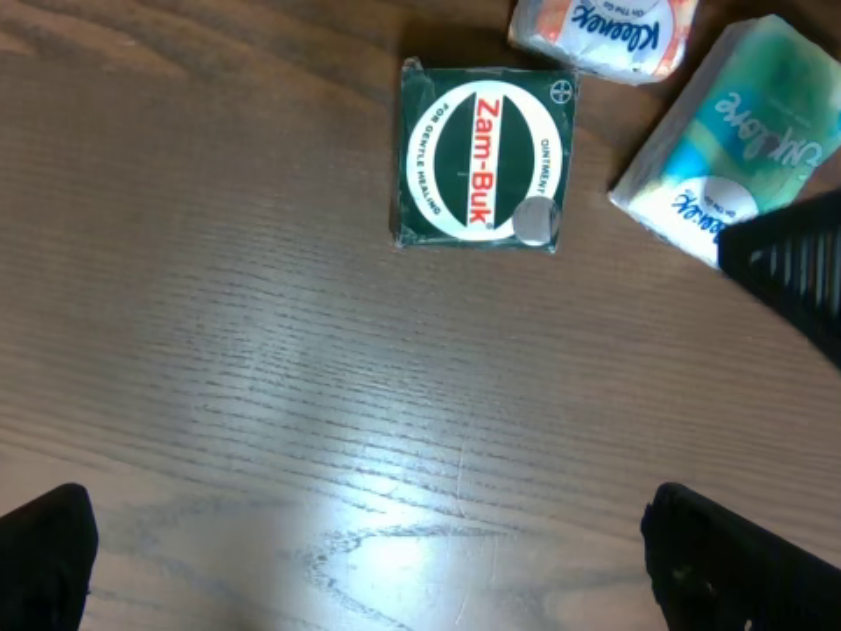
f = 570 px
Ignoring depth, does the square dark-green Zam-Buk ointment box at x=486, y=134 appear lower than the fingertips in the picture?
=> No.
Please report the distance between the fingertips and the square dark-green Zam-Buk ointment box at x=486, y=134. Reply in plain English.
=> 150 millimeters.
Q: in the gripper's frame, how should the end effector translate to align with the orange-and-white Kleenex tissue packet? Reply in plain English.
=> The move is 84 millimeters right and 73 millimeters up.
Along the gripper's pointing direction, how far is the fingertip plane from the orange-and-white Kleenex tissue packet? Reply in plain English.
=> The orange-and-white Kleenex tissue packet is 137 millimeters ahead.
